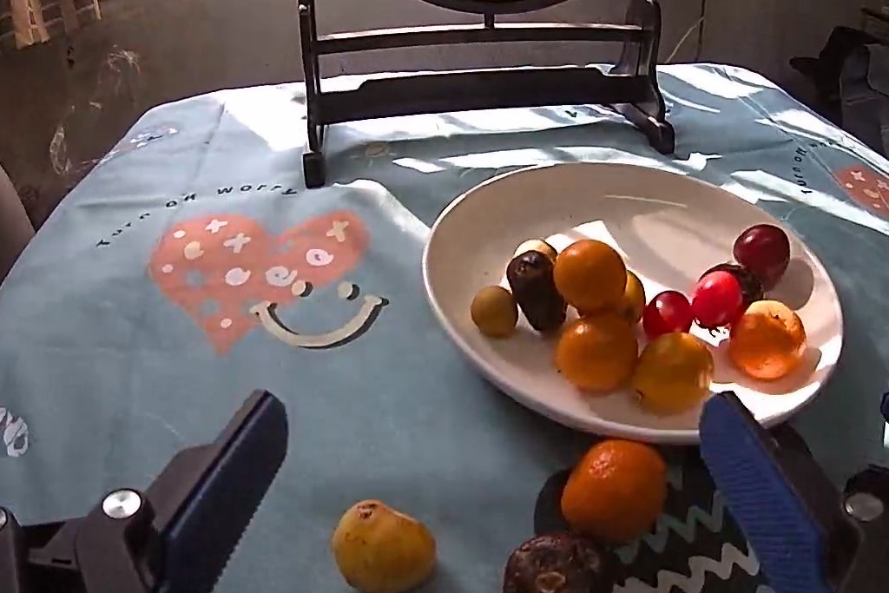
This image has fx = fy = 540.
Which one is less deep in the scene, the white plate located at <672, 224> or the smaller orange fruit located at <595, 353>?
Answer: smaller orange fruit
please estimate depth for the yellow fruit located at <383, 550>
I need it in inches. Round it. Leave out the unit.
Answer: 7
